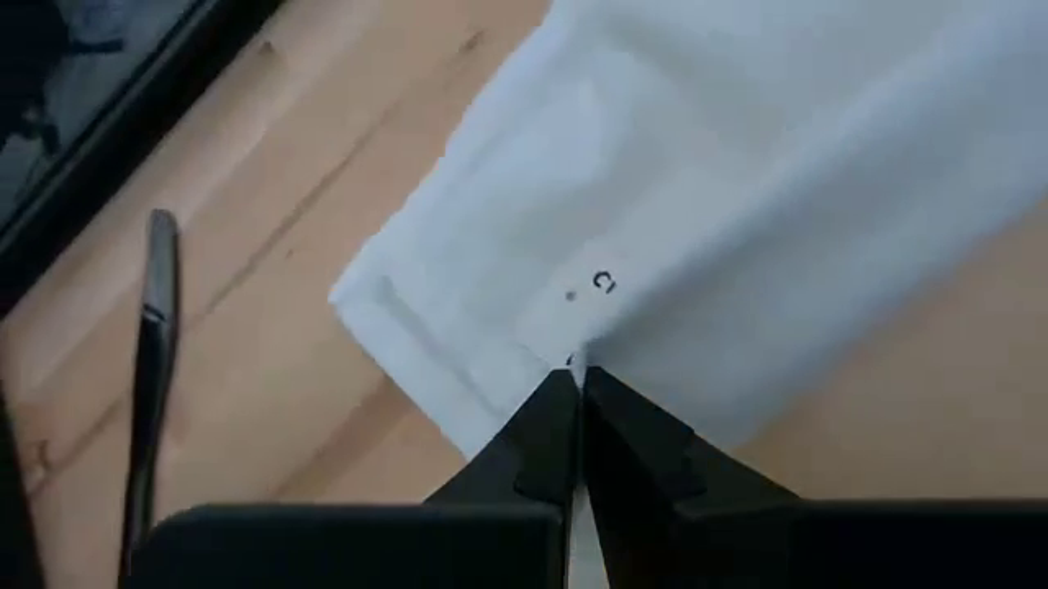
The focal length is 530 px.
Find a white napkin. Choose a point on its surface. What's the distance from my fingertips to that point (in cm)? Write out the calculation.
Where the fingertips would meet: at (577, 392), depth ≈ 11.0 cm
White napkin: at (729, 162), depth ≈ 13.9 cm
Ahead = object depth − fingertip depth = 13.9 − 11.0 = 2.9 cm
Right of the fingertips ≈ 4.3 cm
Down from the fingertips ≈ -5.5 cm
Distance = √(ahead² + right² + down²) = √(2.9² + 4.3² + (-5.5)²) = 7.6 cm
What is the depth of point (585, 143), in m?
0.155
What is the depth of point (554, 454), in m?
0.067
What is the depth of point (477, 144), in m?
0.172
